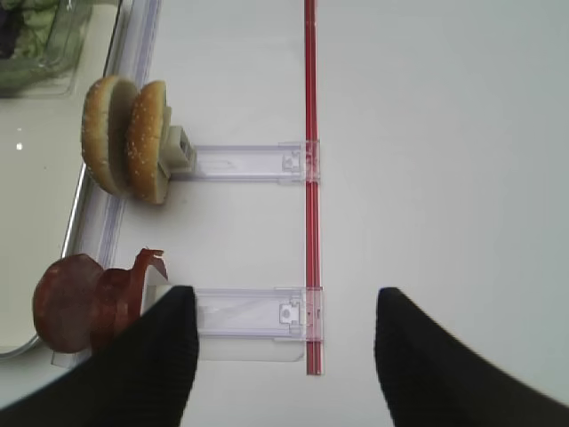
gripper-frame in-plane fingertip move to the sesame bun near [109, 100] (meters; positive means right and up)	[-0.117, 0.029]
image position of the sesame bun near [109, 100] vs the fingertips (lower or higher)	higher
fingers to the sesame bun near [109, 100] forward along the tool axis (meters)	0.199
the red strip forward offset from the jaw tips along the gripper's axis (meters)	0.217
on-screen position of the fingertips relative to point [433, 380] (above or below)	above
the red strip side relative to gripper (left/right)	right
